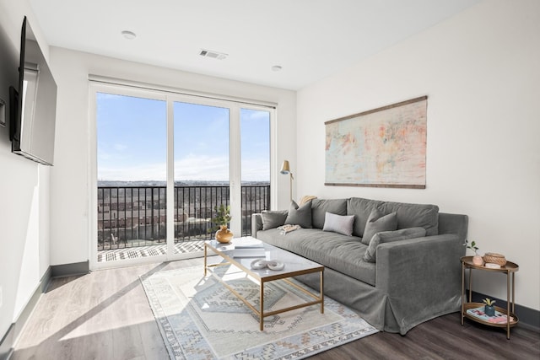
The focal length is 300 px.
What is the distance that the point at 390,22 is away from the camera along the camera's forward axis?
3.03 metres

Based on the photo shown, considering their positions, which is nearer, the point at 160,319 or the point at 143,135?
the point at 160,319

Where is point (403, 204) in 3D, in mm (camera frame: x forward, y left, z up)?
(3191, -1400, -256)

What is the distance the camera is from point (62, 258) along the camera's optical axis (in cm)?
359

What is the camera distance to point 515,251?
98.2 inches

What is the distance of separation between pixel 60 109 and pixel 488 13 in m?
4.51

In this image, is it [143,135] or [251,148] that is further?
[251,148]

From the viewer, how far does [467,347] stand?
205 cm

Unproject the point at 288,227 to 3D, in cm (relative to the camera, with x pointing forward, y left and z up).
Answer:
(393, -24, -61)

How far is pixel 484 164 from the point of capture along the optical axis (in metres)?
2.69

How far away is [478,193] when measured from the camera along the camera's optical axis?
273 cm

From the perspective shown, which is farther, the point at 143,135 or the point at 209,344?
the point at 143,135

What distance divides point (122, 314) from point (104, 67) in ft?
9.71

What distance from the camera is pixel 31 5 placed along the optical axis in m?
2.76

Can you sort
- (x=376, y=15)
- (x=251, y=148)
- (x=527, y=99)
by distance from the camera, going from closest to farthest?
1. (x=527, y=99)
2. (x=376, y=15)
3. (x=251, y=148)

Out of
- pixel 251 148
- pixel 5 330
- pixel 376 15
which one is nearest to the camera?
pixel 5 330

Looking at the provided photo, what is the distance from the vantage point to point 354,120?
407 centimetres

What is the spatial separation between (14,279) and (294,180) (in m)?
3.93

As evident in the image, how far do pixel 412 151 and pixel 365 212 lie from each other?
0.85m

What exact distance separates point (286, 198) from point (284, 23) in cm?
290

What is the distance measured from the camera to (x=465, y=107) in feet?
9.32

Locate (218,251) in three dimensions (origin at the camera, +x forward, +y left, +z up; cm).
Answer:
(301, 51, -71)

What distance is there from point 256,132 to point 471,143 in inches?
122
